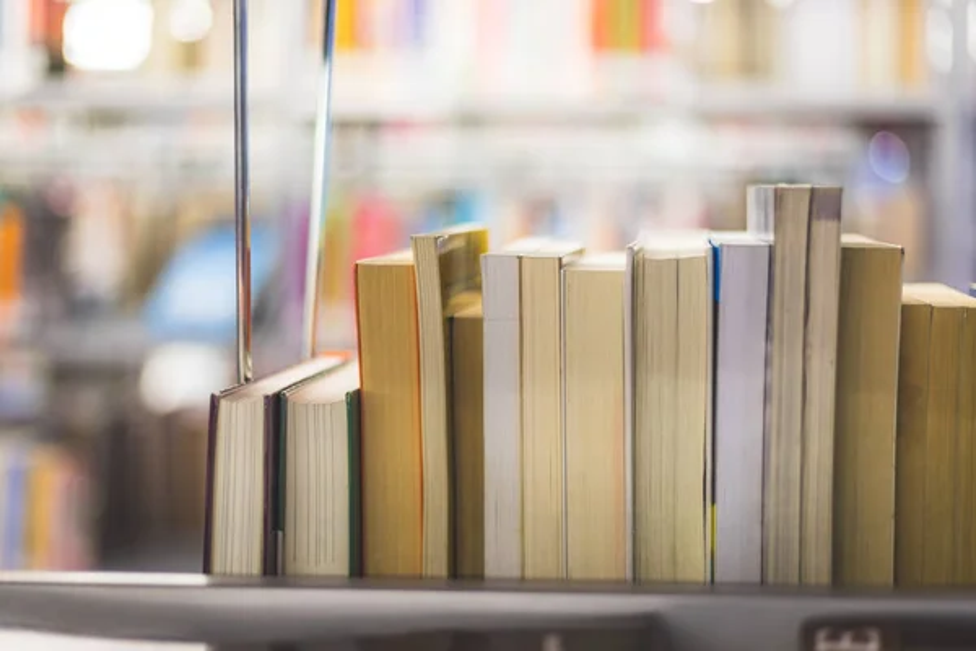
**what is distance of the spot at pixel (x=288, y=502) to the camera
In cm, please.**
98.8 cm.

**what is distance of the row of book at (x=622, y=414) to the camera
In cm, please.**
97.0 cm.

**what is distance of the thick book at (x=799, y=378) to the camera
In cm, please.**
94.9 cm.

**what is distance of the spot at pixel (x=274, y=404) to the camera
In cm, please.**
97.9 cm.

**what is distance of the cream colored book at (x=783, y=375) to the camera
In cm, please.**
94.9 cm.

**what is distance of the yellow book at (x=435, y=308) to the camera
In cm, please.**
98.2 cm.

